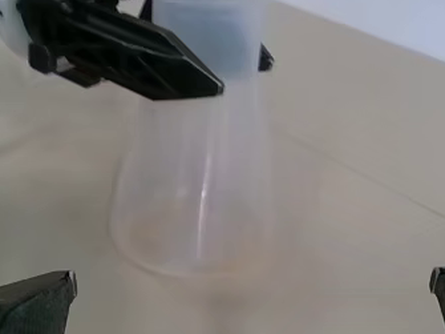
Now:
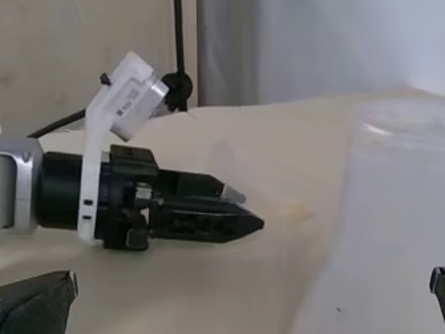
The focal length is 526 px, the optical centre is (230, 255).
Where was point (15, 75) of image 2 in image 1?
out of view
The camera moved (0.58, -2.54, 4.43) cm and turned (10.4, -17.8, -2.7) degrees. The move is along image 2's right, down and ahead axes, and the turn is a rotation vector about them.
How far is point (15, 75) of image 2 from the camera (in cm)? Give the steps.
Match in image 1: out of view, so can't triangulate
Depth: about 86.7 cm
